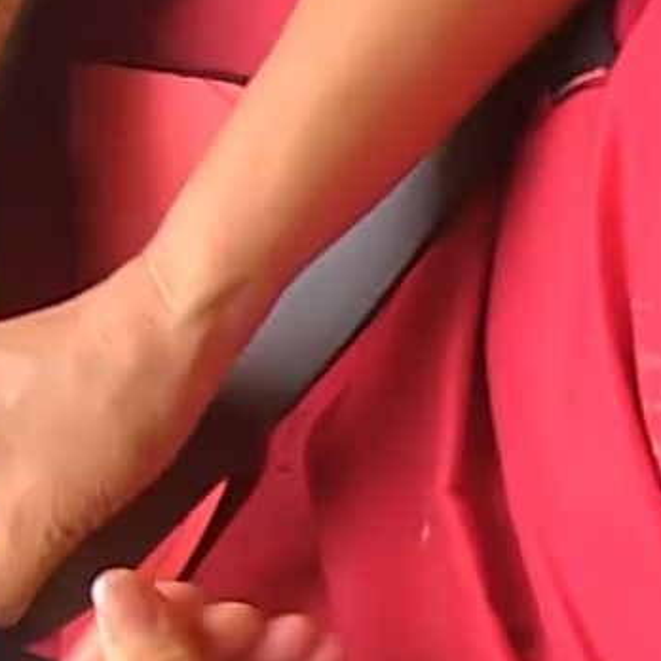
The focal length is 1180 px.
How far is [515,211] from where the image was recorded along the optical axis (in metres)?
0.353

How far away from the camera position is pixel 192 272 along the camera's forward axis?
318 millimetres

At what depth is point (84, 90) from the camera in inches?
19.78

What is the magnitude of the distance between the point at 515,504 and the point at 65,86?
28.1cm

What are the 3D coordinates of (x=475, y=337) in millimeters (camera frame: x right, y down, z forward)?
(44, 2, 356)

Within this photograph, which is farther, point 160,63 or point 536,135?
point 160,63

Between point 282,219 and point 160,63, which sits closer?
point 282,219

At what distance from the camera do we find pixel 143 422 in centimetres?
31.7

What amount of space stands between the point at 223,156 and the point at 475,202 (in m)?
0.090

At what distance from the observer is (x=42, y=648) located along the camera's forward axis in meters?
0.347

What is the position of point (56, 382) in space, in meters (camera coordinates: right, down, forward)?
(-0.073, 0.014, 0.313)

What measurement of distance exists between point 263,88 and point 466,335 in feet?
0.317

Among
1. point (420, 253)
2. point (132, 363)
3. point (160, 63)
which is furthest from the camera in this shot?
point (160, 63)

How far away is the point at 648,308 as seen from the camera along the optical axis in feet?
0.956

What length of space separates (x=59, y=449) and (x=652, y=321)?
156mm

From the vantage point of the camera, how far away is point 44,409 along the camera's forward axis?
1.026ft

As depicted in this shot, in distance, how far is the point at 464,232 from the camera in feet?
1.225

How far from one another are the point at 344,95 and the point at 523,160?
0.069 meters

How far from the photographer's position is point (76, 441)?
0.313 meters

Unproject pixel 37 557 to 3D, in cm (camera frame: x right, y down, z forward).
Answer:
(-8.0, 6.1, 32.2)

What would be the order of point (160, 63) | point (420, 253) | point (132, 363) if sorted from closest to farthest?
point (132, 363), point (420, 253), point (160, 63)

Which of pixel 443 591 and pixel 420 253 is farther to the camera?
pixel 420 253

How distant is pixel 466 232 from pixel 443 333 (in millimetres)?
33
